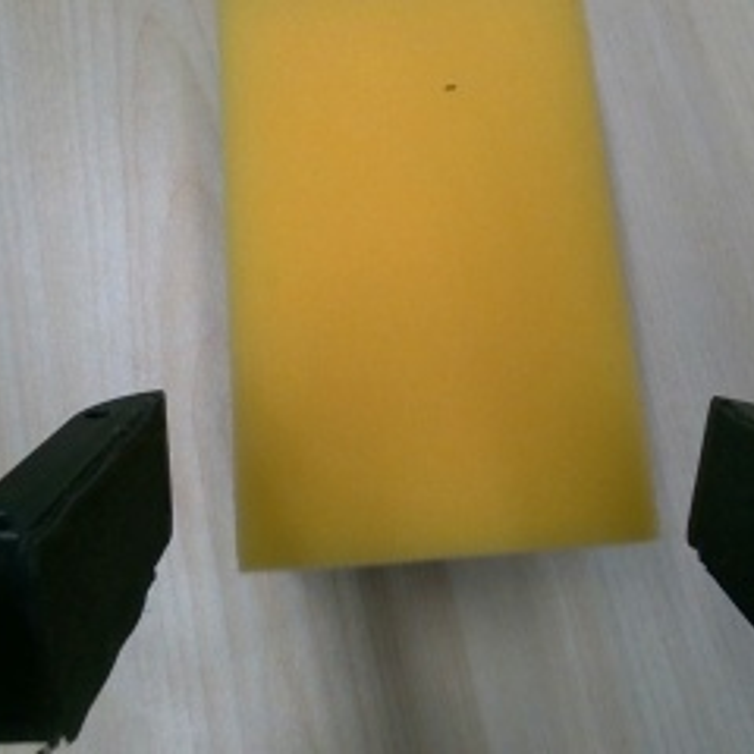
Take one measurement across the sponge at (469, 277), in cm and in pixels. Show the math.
Physical span ≈ 7.0 cm
Edge pixels: (231, 285), (621, 273)
Span in pixels = √((621 - 231)² + (285 - 273)²) = 390 px
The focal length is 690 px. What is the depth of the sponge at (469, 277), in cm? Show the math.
Distance from the camera = focal length × physical span / span in pixels = 690 × 7.0 / 390 = 12.4 cm
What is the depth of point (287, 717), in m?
0.14
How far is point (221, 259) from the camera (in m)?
0.16
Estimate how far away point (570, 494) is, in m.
0.11
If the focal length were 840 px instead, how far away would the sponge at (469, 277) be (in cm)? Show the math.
Distance from the camera = focal length × physical span / span in pixels = 840 × 7.0 / 390 = 15.1 cm
